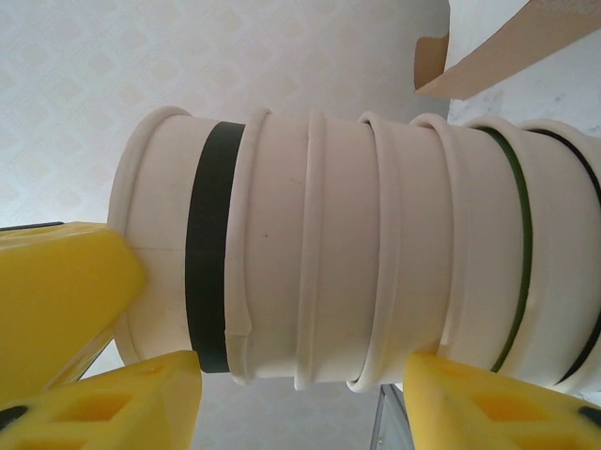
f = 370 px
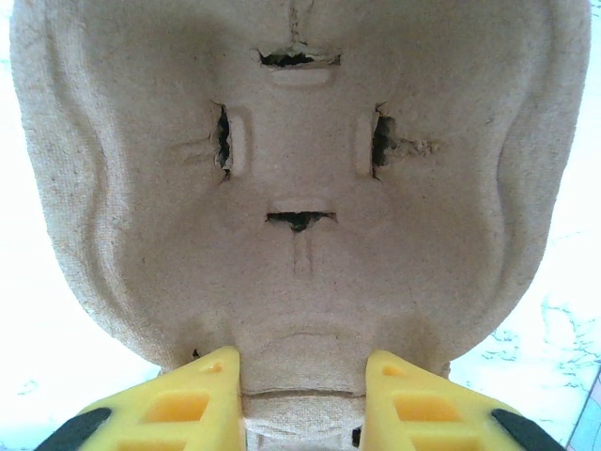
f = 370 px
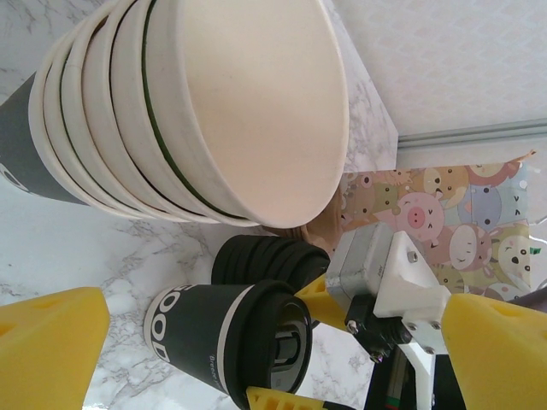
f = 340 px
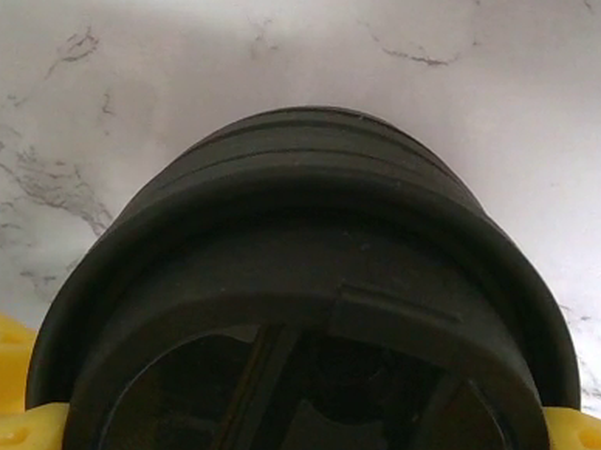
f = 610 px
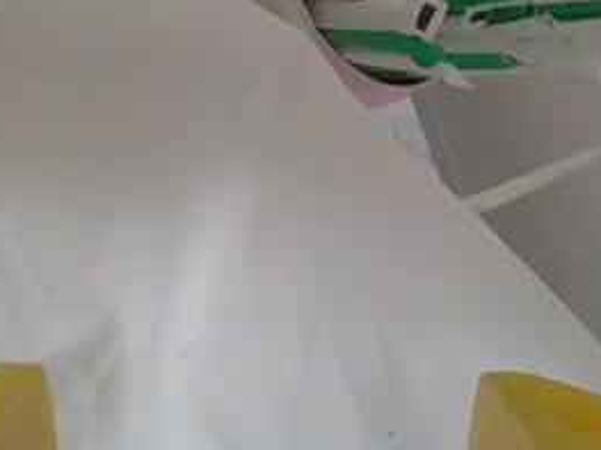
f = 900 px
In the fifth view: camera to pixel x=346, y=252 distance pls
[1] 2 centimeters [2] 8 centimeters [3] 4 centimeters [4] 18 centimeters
4
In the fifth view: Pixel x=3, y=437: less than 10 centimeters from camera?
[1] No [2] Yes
2
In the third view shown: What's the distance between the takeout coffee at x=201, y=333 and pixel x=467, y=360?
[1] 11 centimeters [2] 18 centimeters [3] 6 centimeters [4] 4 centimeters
2
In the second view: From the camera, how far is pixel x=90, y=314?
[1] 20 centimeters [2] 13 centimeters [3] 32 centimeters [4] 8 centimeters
4
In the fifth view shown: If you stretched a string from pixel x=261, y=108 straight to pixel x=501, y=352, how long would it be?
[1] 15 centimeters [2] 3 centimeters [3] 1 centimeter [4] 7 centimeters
4
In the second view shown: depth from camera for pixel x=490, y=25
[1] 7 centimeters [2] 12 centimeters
1
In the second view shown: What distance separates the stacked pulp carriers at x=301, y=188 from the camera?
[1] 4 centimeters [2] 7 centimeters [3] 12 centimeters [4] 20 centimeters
3
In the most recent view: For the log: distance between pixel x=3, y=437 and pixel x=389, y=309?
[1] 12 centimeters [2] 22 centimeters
1
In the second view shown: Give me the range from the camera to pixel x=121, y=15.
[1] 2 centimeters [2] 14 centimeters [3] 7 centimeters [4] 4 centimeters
3
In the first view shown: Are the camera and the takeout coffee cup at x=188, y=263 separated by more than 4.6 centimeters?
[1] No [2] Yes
2
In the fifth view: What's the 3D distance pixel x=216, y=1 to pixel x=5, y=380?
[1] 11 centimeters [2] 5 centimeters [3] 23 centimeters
1
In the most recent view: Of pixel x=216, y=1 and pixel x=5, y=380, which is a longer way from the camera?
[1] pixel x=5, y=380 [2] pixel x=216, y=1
2
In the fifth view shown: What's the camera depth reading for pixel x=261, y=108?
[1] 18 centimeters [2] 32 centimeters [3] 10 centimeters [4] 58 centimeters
1
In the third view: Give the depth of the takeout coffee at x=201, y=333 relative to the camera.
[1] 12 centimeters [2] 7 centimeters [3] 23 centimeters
3
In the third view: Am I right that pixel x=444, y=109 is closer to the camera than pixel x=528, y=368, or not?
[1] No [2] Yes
1
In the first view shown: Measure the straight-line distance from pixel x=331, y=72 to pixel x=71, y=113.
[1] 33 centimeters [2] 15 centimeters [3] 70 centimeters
1
